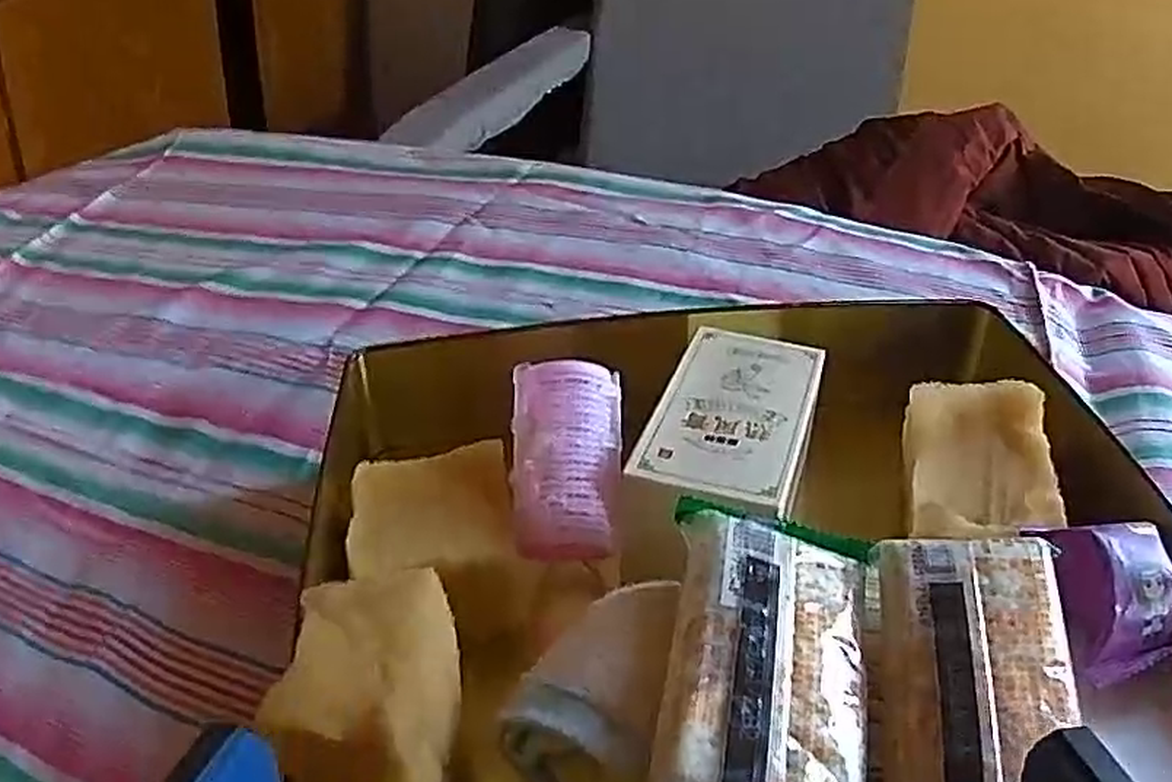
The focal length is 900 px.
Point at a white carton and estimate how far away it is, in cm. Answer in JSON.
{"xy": [722, 429], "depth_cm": 29.6}
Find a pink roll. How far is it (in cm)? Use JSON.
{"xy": [566, 445], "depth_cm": 28.7}
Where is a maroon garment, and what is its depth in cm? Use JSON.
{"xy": [1134, 219], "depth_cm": 59.4}
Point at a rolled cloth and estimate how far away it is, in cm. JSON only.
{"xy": [580, 727], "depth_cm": 21.2}
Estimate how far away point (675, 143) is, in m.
1.038
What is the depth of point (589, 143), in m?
1.067
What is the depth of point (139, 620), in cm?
28.4
